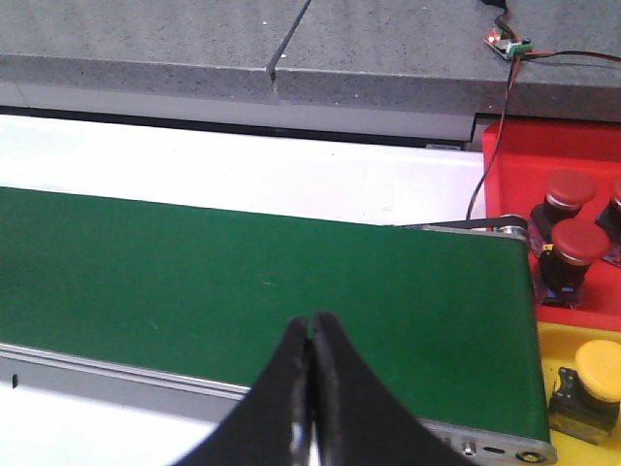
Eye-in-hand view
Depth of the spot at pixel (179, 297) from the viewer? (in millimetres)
Approx. 349 millimetres.

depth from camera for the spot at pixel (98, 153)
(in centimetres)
Approx. 59.4 centimetres.

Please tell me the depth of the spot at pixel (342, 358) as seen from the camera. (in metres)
Approx. 0.089 metres.

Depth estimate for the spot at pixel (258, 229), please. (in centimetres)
Approx. 38.9 centimetres.

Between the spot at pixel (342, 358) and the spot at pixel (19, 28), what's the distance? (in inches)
Approx. 28.5 inches.

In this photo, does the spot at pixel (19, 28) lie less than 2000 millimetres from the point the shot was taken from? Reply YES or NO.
YES.

